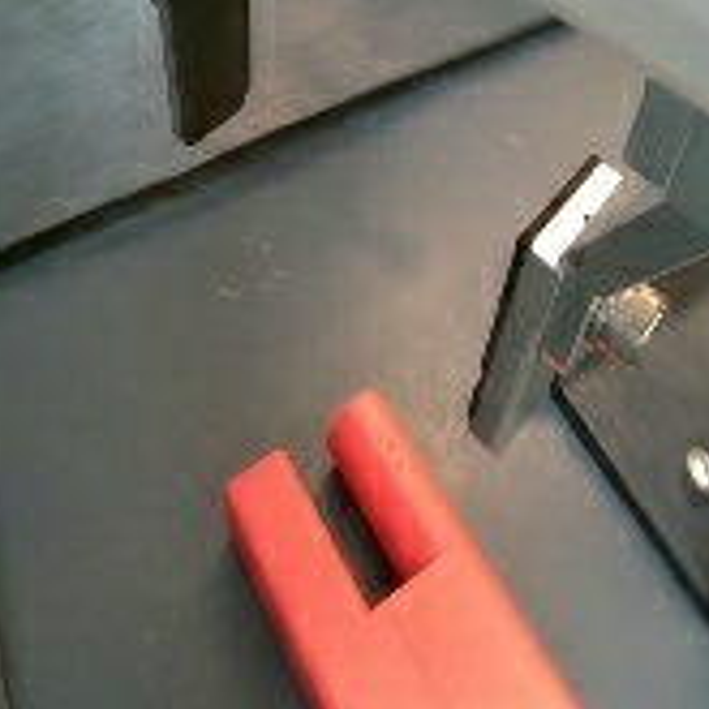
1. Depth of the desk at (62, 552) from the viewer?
21.9 centimeters.
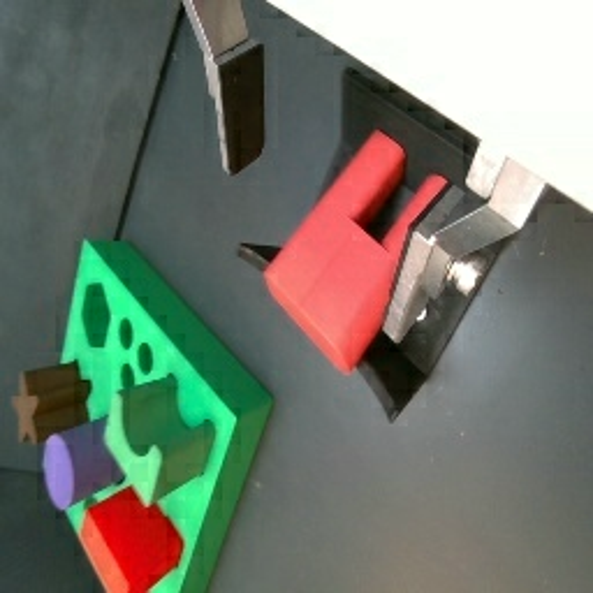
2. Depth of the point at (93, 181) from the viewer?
38.5 centimeters.
